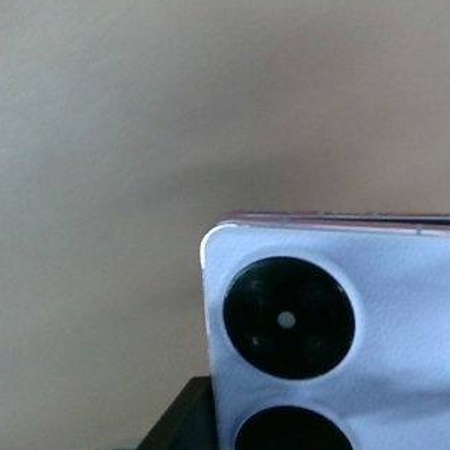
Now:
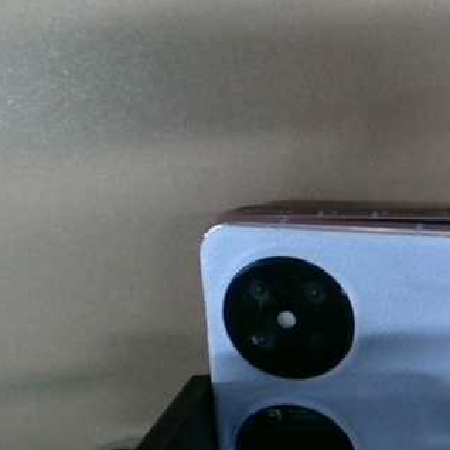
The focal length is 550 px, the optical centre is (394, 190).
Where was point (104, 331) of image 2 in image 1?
out of view
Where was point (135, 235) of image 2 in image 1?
out of view
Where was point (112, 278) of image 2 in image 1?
out of view
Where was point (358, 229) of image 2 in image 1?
moved
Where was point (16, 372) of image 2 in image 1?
out of view
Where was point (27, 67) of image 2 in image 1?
out of view
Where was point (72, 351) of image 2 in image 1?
out of view
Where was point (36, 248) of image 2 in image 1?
out of view
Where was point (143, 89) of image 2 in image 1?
out of view
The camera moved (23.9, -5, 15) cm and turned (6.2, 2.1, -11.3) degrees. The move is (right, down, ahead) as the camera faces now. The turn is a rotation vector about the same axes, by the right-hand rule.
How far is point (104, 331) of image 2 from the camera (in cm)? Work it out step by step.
Same point in image 1: out of view, so can't triangulate
Depth ≈ 15.4 cm
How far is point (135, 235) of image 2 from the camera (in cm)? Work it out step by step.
Same point in image 1: out of view, so can't triangulate
Depth ≈ 14.5 cm
